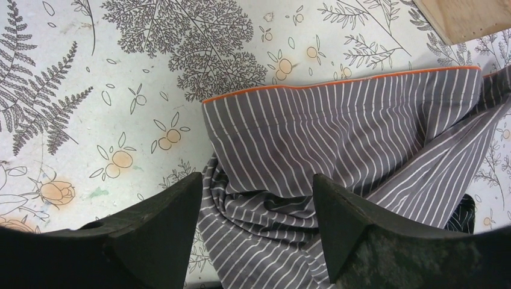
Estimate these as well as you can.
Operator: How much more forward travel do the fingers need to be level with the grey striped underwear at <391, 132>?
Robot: 5.9 centimeters.
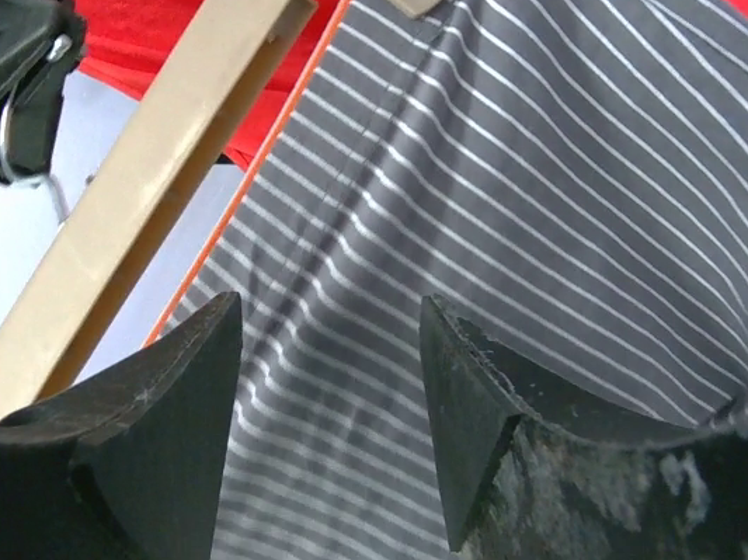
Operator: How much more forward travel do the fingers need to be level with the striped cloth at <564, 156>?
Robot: 4.0 centimeters.
